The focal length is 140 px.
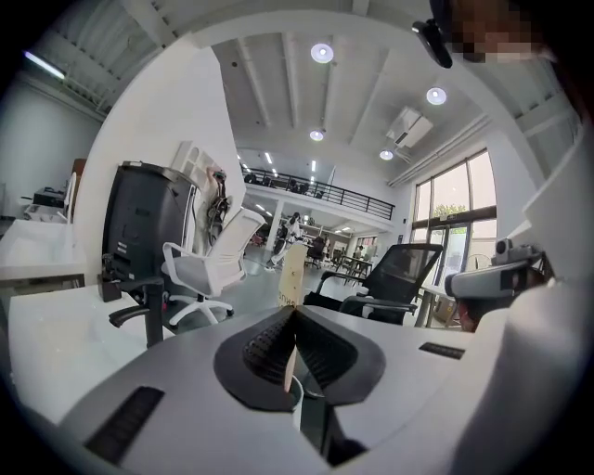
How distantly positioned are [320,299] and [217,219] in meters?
2.073

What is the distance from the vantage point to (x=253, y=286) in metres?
1.982

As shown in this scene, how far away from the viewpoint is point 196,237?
6.450 ft

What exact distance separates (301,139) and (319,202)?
328.5cm

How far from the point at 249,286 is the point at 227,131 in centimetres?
341.9

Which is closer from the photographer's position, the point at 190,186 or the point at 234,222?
the point at 234,222

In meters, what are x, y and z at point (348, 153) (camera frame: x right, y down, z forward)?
(2.550, -4.058, 5.909)

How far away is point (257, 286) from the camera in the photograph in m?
2.018

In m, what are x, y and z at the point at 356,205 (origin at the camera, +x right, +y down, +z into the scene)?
(2.827, -1.490, 6.061)

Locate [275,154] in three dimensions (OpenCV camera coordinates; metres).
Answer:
(-1.005, -4.164, 6.353)

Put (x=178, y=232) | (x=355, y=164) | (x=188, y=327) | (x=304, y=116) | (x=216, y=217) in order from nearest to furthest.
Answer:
(x=188, y=327) < (x=178, y=232) < (x=216, y=217) < (x=304, y=116) < (x=355, y=164)

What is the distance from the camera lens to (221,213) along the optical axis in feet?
7.336

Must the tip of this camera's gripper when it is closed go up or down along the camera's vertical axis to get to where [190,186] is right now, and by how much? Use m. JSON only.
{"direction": "up", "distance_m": 0.470}

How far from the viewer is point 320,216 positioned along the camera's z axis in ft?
21.683

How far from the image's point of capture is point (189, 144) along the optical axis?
168.7 centimetres

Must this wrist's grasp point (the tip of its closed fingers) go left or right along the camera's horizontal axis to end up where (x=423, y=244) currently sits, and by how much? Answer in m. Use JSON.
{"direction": "right", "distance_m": 0.716}

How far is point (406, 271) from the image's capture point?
2.134 feet

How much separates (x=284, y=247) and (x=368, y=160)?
6.050 metres

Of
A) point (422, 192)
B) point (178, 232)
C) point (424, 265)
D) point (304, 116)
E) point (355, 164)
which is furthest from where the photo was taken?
point (355, 164)

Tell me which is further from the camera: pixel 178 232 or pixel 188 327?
pixel 178 232

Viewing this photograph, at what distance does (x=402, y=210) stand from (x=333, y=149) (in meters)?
4.209

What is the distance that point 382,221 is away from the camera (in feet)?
19.112

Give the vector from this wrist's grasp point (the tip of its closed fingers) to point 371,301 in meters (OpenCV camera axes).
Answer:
(0.295, 0.199, 0.380)

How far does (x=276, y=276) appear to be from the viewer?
2.845 m

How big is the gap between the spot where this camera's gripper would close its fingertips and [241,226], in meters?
0.780

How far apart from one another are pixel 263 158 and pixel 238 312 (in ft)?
24.148

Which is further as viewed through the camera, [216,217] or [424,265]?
[216,217]
